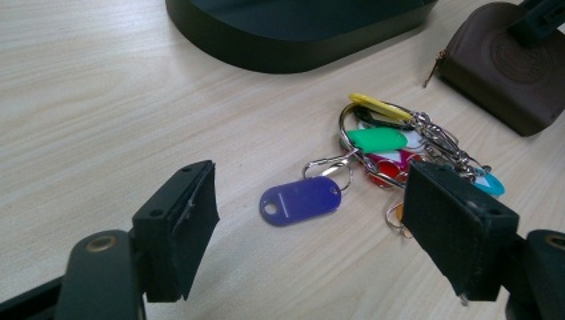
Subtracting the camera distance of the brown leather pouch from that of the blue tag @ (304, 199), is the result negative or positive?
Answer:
negative
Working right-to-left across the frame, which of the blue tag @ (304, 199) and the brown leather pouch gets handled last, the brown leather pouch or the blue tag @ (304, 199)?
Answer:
the blue tag
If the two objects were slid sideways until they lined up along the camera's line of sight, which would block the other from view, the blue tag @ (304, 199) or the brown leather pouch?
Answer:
the blue tag
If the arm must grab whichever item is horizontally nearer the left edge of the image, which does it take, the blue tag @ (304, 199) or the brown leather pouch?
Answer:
the blue tag
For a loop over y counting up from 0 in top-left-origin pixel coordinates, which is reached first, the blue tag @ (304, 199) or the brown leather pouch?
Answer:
the brown leather pouch
